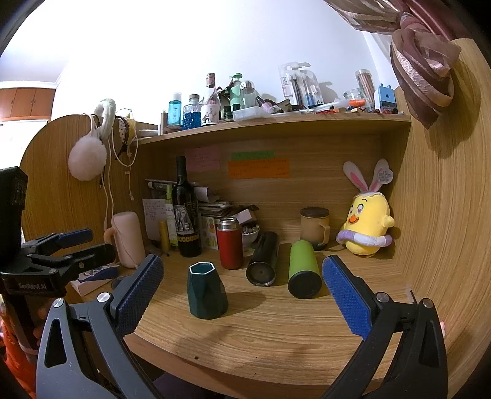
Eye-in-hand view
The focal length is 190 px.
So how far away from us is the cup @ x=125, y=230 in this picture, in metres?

0.425

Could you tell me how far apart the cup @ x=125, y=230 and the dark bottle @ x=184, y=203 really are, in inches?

7.3

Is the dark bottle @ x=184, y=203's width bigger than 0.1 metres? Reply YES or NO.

NO

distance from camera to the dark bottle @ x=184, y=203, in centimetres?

51.0

